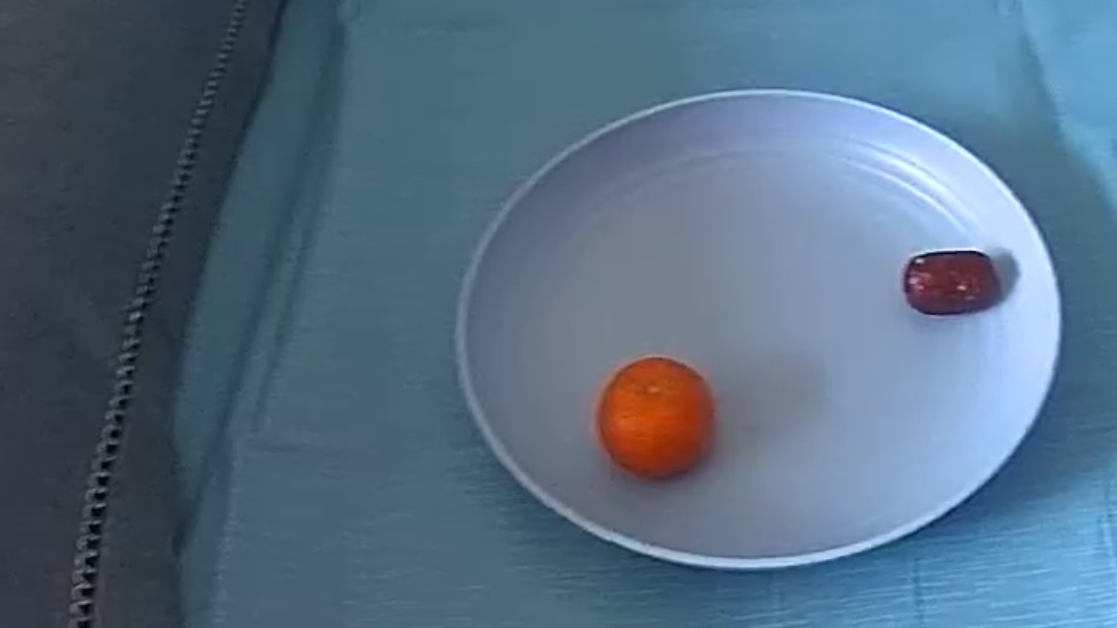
Question: Hey, how wide's the large orange fruit at (656, 409), in centimetres? Round it. Tell me briefly.
Answer: Somewhere near 4 centimeters.

Question: Would you mind estimating how wide the plate at (738, 238) is, in centimetres? Round it. Tell me briefly.
Answer: The plate at (738, 238): about 20 centimeters.

Question: Of the two, the large orange fruit at (656, 409) and the plate at (738, 238), which one is farther back? Tell me briefly.
Answer: The plate is further away.

